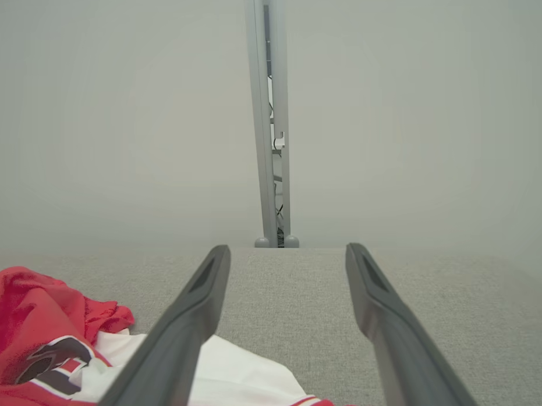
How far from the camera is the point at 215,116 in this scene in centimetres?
64.8

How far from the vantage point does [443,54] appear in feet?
1.84

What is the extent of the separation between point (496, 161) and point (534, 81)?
0.550 feet

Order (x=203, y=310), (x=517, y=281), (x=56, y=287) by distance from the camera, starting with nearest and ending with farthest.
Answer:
1. (x=203, y=310)
2. (x=56, y=287)
3. (x=517, y=281)

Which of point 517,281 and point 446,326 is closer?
point 446,326

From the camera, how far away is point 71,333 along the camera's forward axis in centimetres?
20.7

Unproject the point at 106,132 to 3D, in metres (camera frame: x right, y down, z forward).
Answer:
(-0.374, -0.159, 0.681)

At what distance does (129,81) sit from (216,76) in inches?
7.38

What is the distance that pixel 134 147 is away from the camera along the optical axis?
68.6 cm

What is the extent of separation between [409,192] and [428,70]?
25.7 cm

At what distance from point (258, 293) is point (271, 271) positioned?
52mm

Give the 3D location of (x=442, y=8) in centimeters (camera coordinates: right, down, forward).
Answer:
(31.9, -36.5, 53.8)

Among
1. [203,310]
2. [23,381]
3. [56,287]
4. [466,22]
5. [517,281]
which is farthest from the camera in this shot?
[466,22]

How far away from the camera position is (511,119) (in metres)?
0.58

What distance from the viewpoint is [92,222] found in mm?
765

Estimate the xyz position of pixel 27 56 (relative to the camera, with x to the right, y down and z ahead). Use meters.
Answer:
(-0.518, -0.311, 0.635)

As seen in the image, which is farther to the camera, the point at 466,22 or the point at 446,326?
the point at 466,22

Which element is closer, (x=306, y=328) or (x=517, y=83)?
(x=306, y=328)

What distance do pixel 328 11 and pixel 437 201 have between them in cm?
46.9

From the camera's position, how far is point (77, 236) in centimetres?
78.3

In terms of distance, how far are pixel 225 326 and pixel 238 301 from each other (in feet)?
0.13

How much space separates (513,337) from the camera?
0.24m

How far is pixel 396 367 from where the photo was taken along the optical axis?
0.194 feet
